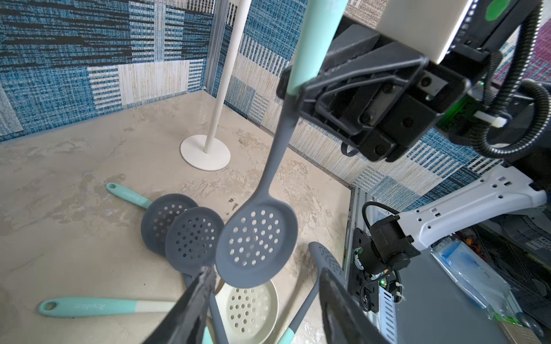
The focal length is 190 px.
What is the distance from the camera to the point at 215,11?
684 millimetres

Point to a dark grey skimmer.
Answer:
[256,241]

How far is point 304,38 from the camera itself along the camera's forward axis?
90 mm

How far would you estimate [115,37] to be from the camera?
18.48 inches

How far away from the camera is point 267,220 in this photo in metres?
0.21

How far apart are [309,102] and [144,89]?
0.67 metres

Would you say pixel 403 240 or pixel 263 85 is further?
pixel 263 85

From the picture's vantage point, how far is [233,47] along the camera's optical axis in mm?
376

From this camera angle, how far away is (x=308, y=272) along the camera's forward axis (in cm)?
42.3

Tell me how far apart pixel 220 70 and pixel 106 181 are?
0.59 m

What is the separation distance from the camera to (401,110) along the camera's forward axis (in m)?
0.14

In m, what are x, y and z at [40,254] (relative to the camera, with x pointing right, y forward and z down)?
(-0.332, 0.282, 0.120)

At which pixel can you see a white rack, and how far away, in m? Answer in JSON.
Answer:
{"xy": [227, 74], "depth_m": 0.408}

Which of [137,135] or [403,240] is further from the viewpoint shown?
[137,135]

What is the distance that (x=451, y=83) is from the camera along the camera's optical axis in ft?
0.41

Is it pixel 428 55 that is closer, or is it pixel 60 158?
pixel 428 55

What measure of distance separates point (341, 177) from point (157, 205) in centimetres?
63.8

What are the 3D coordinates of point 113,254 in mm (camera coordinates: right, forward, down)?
(-250, 315, 135)

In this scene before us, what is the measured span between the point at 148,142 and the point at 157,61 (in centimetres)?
26.3
